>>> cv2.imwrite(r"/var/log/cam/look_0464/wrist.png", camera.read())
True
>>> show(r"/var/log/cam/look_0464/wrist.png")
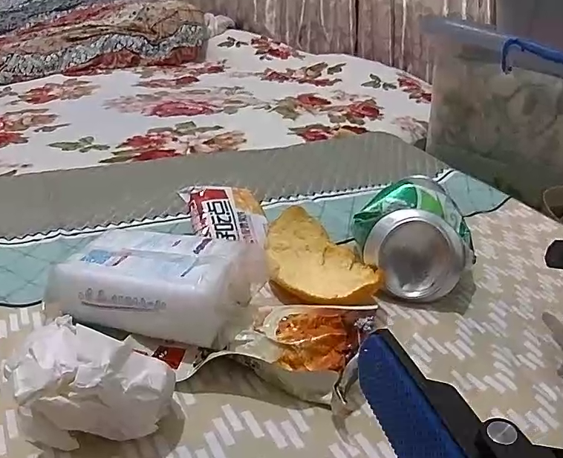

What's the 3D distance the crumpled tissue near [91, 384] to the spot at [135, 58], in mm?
1429 mm
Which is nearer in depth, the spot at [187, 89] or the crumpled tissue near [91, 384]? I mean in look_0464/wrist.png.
the crumpled tissue near [91, 384]
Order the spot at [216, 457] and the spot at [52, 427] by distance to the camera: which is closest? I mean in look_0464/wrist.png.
the spot at [52, 427]
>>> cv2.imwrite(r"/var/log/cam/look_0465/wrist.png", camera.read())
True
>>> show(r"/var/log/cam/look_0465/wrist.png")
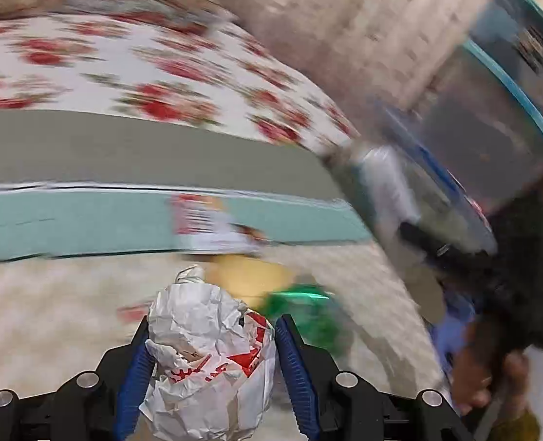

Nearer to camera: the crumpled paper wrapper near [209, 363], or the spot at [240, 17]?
the crumpled paper wrapper near [209, 363]
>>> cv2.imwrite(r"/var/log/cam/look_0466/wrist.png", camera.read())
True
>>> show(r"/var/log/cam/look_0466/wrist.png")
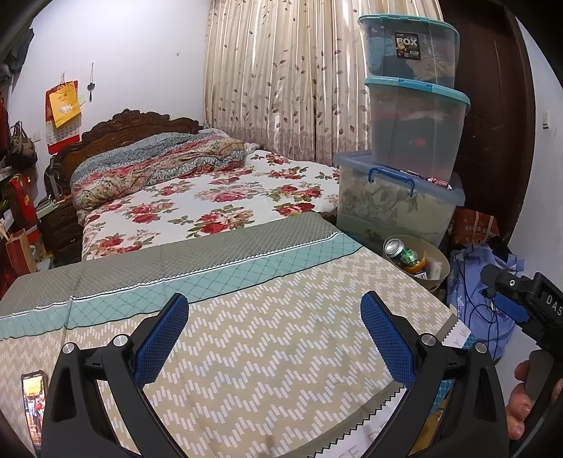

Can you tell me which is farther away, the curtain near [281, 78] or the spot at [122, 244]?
the curtain near [281, 78]
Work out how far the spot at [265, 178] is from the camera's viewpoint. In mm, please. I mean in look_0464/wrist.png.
474 mm
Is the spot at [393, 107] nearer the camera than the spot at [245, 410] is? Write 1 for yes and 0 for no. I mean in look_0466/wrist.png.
0
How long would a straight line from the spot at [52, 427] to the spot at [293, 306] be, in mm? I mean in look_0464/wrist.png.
144 mm
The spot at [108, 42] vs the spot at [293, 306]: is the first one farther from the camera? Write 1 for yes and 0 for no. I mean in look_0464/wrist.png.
1
